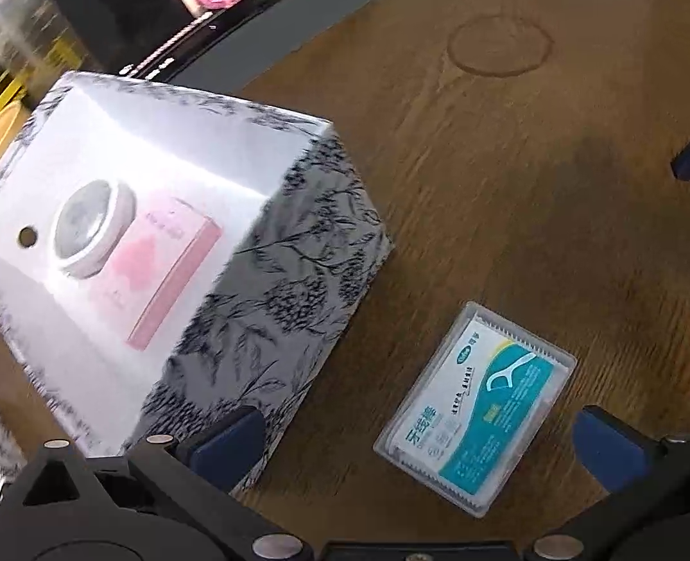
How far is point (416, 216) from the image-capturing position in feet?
0.862

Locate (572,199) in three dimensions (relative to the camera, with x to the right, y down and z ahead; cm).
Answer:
(12.2, -4.5, 23.6)

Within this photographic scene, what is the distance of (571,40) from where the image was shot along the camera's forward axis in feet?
0.932

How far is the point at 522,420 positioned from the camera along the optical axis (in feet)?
0.587

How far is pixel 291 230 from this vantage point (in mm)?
180

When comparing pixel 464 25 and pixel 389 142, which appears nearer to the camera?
pixel 389 142

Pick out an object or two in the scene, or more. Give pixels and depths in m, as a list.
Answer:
- floss box [474,407]: 0.187 m
- wooden worktop [534,176]: 0.249 m
- open floral box [268,297]: 0.183 m

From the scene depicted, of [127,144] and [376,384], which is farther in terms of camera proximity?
[127,144]

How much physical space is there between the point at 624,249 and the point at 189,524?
0.230 m

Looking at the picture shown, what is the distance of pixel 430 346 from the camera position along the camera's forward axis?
9.04 inches

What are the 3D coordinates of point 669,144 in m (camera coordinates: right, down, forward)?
(0.190, -0.084, 0.228)

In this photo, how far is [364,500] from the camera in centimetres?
20.9

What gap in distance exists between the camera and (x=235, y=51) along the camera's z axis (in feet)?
1.308

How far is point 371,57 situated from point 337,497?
0.977 ft

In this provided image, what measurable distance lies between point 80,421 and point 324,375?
0.408 ft

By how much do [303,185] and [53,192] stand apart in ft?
0.923

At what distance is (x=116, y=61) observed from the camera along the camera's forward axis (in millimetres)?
386
